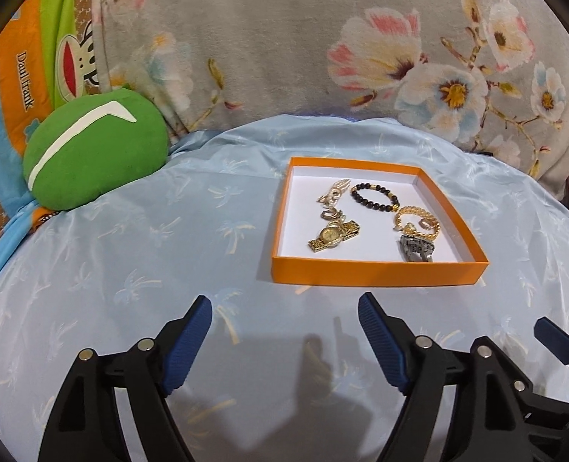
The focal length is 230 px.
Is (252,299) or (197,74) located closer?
(252,299)

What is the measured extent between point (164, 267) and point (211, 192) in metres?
0.137

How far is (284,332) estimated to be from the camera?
154 millimetres

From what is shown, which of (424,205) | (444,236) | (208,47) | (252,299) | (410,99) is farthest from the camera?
(410,99)

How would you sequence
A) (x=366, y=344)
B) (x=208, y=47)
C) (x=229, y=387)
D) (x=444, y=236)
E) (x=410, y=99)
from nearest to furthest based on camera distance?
(x=229, y=387)
(x=366, y=344)
(x=444, y=236)
(x=208, y=47)
(x=410, y=99)

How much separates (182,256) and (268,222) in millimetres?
100

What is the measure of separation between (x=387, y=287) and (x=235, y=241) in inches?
5.96

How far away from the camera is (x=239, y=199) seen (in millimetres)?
292

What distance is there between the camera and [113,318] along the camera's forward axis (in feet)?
0.493

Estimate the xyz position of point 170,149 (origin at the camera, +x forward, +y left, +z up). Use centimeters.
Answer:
(46.8, 26.3, 18.9)

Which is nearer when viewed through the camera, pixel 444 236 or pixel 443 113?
pixel 444 236

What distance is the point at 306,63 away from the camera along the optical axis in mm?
344

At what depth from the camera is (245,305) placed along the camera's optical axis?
0.172m

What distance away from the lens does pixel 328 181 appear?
32.9 cm

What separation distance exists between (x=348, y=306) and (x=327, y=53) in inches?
15.96

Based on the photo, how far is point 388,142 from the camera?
348mm

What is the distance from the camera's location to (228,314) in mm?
165

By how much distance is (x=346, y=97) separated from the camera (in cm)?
38.3

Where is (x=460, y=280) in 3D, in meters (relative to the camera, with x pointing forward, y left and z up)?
(0.170, -0.166, -0.046)

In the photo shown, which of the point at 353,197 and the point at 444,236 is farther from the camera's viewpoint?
the point at 353,197

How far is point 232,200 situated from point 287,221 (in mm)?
84

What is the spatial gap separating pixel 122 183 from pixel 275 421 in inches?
17.01

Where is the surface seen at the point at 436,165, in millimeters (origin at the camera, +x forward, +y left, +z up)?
(325, -261, 112)
